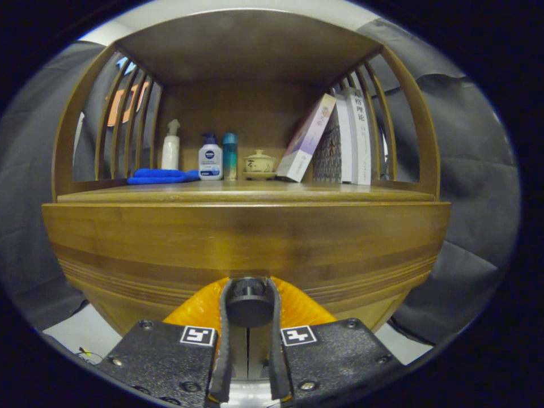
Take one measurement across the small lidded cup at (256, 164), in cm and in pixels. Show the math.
Actual size: about 7.1 cm
Endpoints: (245, 164), (275, 164)
Apparent size = 275 - 245 = 30 px
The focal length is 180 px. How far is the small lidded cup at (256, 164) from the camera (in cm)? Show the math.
Distance = focal length * actual size / apparent size = 180 * 7.1 / 30 = 42.6 cm
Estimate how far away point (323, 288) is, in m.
0.165
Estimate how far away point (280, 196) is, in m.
0.150
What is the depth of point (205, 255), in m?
0.151
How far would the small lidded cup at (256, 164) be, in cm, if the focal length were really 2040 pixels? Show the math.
Distance = focal length * actual size / apparent size = 2040 * 7.1 / 30 = 482.8 cm
